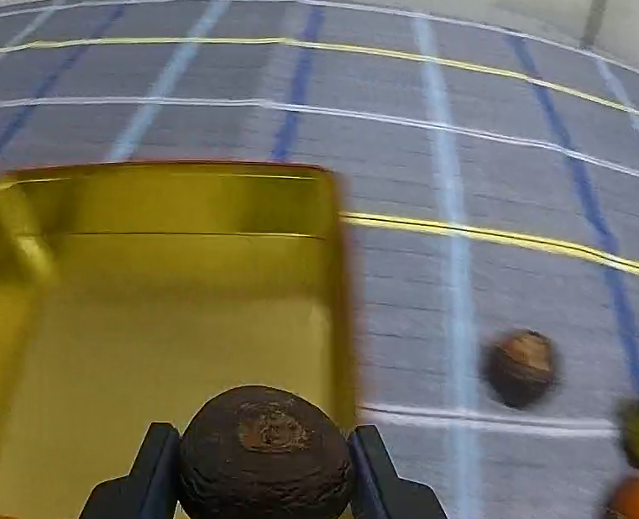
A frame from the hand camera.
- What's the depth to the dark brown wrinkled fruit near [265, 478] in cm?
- approximately 9.5 centimeters
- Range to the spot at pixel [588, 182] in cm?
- approximately 33.1 centimeters
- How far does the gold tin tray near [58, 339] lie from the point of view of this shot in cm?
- approximately 21.8 centimeters
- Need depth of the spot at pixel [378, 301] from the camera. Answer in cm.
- approximately 24.8 centimeters
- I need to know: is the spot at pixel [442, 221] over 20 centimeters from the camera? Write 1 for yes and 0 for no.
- 1
